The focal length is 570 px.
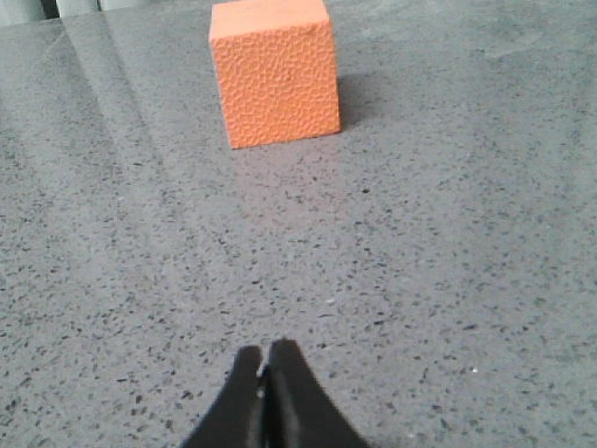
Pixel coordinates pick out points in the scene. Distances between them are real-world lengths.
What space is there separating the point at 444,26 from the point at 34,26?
41.2 centimetres

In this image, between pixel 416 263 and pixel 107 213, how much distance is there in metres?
0.146

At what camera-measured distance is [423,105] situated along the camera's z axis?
1.067 ft

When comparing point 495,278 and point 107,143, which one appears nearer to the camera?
point 495,278

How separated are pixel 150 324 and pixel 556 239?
0.496 ft

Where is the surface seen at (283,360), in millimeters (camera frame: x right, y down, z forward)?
(-3, 24, 102)

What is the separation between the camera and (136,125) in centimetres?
35.1

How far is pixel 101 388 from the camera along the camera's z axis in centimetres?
18.1

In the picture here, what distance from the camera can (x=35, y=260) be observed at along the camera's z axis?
0.800 feet

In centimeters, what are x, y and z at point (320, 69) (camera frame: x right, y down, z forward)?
(1.1, -7.7, 28.9)

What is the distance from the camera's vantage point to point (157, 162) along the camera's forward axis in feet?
1.009

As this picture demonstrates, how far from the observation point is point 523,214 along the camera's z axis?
0.233 metres

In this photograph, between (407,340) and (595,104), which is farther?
(595,104)

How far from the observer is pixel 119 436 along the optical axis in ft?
0.544

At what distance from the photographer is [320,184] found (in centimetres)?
27.0

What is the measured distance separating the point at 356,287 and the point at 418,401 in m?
0.052

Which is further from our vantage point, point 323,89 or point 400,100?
point 400,100

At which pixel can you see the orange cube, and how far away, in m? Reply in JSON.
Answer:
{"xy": [275, 68], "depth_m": 0.287}
